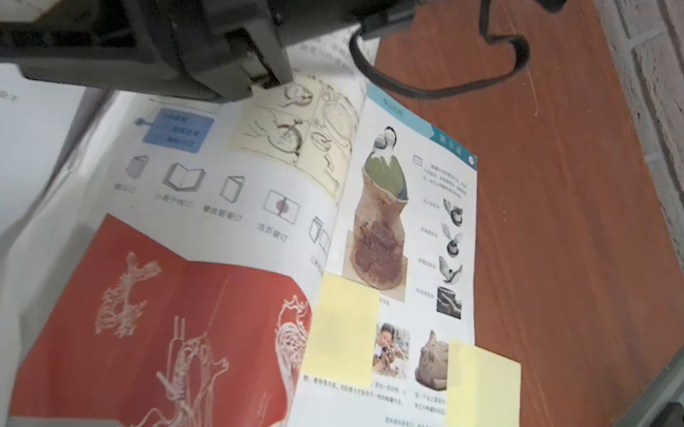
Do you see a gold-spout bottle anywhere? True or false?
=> False
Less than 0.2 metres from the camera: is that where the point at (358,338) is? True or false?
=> False
